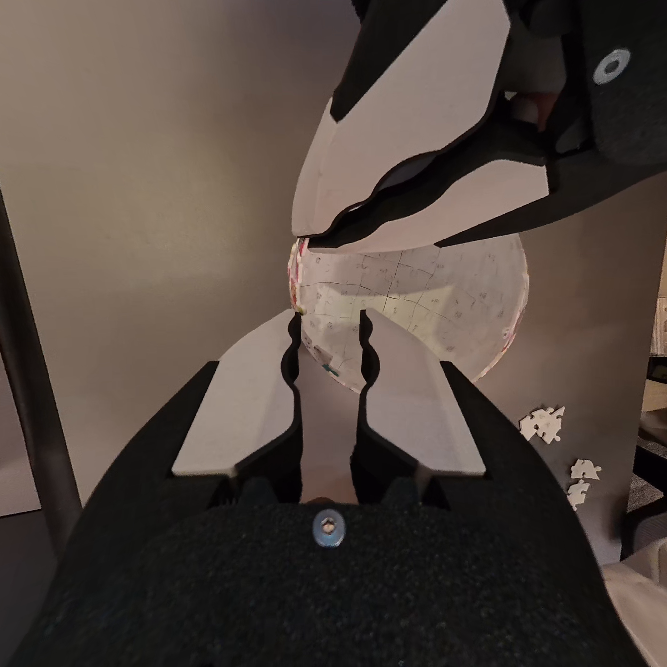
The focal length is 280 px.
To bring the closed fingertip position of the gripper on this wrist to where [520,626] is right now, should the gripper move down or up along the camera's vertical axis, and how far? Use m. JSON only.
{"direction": "down", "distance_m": 0.050}

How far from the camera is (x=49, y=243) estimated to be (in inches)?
7.19

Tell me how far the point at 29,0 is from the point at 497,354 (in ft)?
1.08

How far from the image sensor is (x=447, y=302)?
179mm

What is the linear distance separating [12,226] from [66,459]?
163mm

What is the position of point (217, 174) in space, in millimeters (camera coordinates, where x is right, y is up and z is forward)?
(-82, 112, 198)

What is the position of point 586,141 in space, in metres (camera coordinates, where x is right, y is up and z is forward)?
(0.072, 0.055, 0.080)

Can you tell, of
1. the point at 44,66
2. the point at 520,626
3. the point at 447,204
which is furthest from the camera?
the point at 44,66

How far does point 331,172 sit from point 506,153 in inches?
2.03

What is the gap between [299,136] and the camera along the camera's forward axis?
0.675 ft

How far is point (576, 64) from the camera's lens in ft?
0.22

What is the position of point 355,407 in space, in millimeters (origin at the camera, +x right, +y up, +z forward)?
(20, -67, 252)

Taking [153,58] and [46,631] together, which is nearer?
[46,631]

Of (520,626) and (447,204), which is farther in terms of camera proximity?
(447,204)

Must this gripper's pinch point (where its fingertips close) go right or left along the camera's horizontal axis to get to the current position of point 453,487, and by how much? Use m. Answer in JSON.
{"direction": "right", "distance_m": 0.026}

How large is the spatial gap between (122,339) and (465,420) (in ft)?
0.74

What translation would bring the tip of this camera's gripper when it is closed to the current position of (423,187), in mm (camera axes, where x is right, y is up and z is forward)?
(34, 43, -43)

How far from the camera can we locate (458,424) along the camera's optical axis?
7.2 cm

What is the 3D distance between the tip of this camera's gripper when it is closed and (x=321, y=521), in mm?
102

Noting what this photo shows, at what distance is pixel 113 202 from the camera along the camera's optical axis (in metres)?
0.19

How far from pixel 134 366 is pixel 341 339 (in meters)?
0.16

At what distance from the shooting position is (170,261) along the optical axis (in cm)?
20.0

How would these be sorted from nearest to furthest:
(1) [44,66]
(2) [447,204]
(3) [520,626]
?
(3) [520,626], (2) [447,204], (1) [44,66]

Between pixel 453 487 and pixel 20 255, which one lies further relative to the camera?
pixel 20 255

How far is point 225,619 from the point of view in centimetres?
4.0

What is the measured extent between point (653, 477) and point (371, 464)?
64.3cm

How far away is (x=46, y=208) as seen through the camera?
0.588 feet
